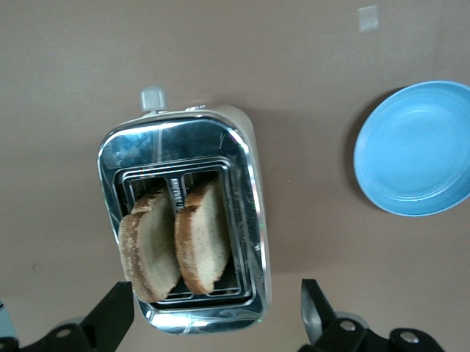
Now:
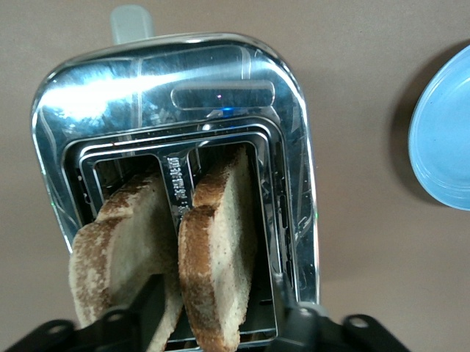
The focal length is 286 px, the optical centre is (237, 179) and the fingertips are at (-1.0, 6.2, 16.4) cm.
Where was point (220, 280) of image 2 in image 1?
[199, 249]
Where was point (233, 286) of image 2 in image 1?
[211, 256]
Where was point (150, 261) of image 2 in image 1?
[161, 239]
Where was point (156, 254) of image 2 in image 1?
[165, 236]
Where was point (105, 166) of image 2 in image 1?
[135, 182]
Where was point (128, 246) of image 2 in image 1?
[148, 227]
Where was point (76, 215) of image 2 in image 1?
[119, 211]
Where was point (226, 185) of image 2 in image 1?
[205, 194]
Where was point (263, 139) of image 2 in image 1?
[224, 169]
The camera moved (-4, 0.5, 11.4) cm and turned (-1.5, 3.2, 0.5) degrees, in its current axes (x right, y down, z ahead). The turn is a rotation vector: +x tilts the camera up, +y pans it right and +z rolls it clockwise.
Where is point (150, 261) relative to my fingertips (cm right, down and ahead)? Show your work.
Match in image 1: (161, 239)
Lens distortion: small
Corrected for the turn = (161, 239) rotated by (1.5, -3.2, -0.5) degrees = (145, 233)
Shift in y = 233 - 261 = -28 px
Pixels from centre = 233 - 179 = 54 px
Depth = (focal length · move down - pixels from centre · move ahead) / shift = (286 · 0.5 - 54 · 11.4) / (-28) = (143 - 615.6) / (-28) = -472.6 / (-28) = 16.9 cm
Right of the camera = (x - centre x) · depth / focal length = (150 - 237) · 16.9 / 286 = -5.1 cm
Down from the camera = (y - centre y) · depth / focal length = (261 - 179) · 16.9 / 286 = 4.8 cm
Offset = (right, down, depth) - fingertips = (-5.1, 4.8, 16.9) - (-1.0, 6.2, 16.4) = (-4.1, -1.4, 0.5) cm
Between the fingers? maybe
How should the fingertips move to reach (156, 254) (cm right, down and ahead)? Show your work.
Match in image 1: (165, 236)
Lens distortion: small
Corrected for the turn = (165, 236) rotated by (1.5, -3.2, -0.5) degrees = (149, 230)
Shift in y = 230 - 254 = -24 px
Pixels from centre = 230 - 179 = 51 px
Depth = (focal length · move down - pixels from centre · move ahead) / shift = (286 · 0.5 - 51 · 11.4) / (-24) = (143 - 581.4) / (-24) = -438.4 / (-24) = 18.3 cm
Right of the camera = (x - centre x) · depth / focal length = (156 - 237) · 18.3 / 286 = -5.2 cm
Down from the camera = (y - centre y) · depth / focal length = (254 - 179) · 18.3 / 286 = 4.8 cm
Offset = (right, down, depth) - fingertips = (-5.2, 4.8, 18.3) - (-1.0, 6.2, 16.4) = (-4.2, -1.4, 1.9) cm
Between the fingers? no
